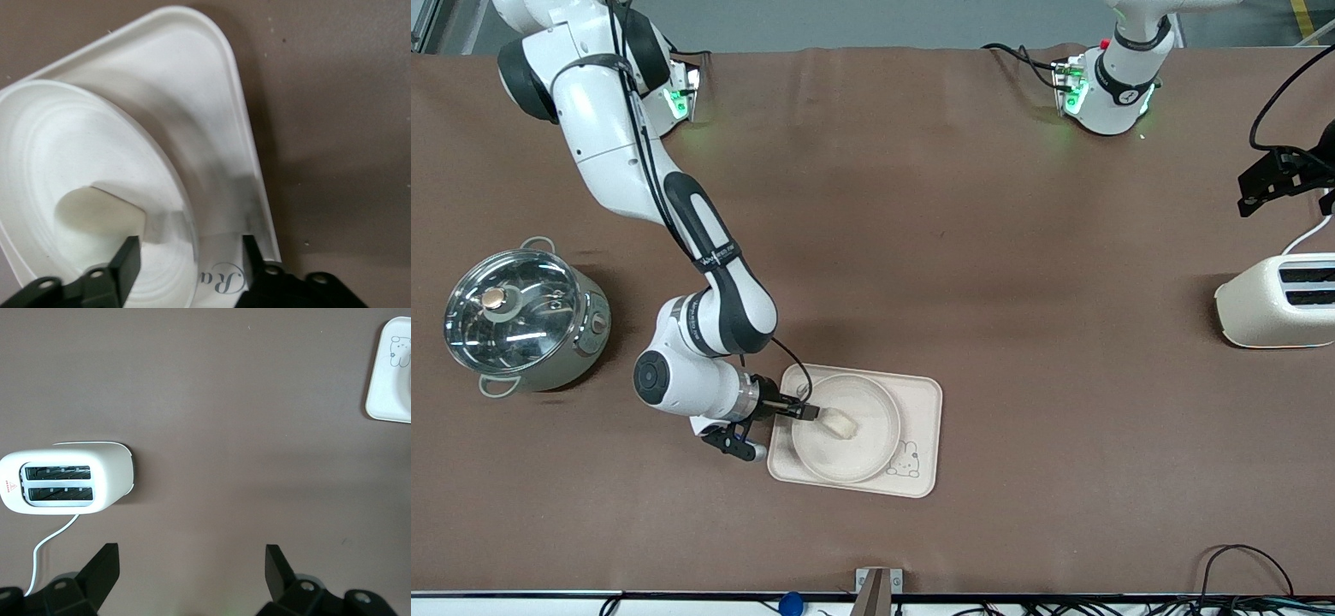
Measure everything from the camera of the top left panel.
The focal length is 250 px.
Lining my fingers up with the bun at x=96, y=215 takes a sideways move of 6 cm to the left.
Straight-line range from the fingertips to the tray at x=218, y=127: 8 cm.
